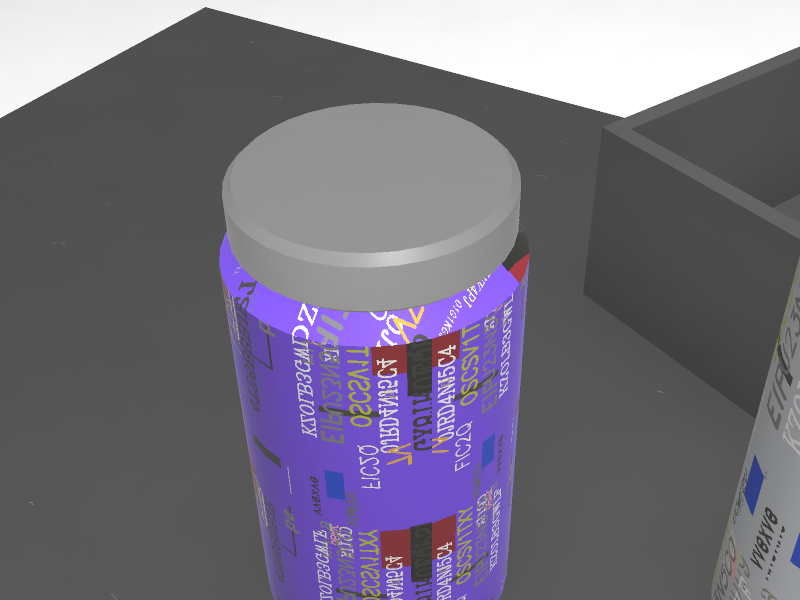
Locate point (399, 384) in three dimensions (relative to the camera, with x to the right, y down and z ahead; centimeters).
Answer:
(0.0, 1.8, 22.2)

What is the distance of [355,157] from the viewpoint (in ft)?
0.767

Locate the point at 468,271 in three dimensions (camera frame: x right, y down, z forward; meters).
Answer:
(0.014, -0.006, 0.215)

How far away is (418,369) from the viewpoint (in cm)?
22.0

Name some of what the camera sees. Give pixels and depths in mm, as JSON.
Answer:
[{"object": "jar", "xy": [378, 349], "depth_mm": 215}]

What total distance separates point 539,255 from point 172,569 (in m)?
0.202

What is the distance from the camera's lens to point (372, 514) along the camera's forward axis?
24.7 centimetres

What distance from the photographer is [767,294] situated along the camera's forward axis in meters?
0.337

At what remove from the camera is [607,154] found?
1.233ft

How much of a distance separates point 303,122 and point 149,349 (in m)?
0.178

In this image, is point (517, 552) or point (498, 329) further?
point (517, 552)

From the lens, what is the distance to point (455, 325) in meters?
0.218

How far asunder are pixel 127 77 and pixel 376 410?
0.404 meters

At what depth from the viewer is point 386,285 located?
0.208 m

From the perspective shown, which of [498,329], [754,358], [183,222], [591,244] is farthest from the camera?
[183,222]

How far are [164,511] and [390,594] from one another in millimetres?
101

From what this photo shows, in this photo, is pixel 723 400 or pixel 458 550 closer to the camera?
pixel 458 550

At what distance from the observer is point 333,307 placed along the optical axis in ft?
0.698
